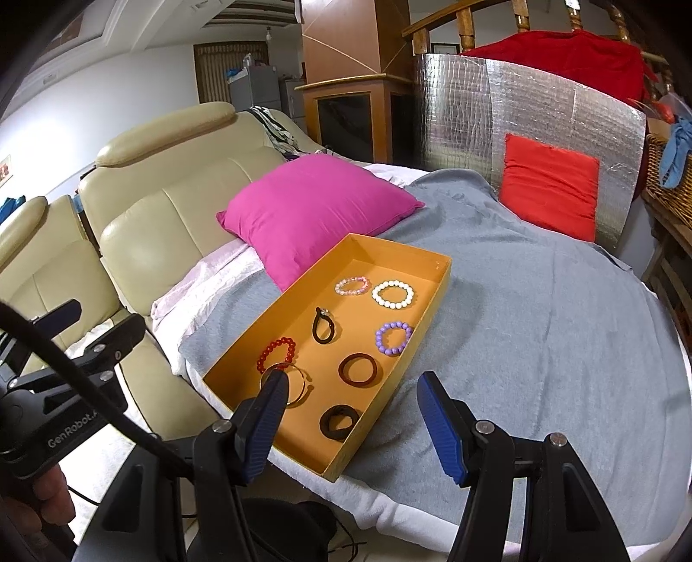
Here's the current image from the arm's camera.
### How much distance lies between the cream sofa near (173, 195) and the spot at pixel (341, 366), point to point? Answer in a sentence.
The real-world distance between the cream sofa near (173, 195) and the spot at pixel (341, 366) is approximately 0.629 m.

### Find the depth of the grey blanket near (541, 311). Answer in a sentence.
The grey blanket near (541, 311) is at a depth of 0.375 m.

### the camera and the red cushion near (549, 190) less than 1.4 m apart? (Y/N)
Y

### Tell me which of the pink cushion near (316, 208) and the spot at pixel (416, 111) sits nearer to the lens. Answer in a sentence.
Of the two, the pink cushion near (316, 208) and the spot at pixel (416, 111), the one nearest the camera is the pink cushion near (316, 208).

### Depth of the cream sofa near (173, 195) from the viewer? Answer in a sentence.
The distance between the lens and the cream sofa near (173, 195) is 0.552 m.

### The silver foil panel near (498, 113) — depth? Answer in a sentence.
From where the picture was taken, the silver foil panel near (498, 113) is about 0.723 m away.

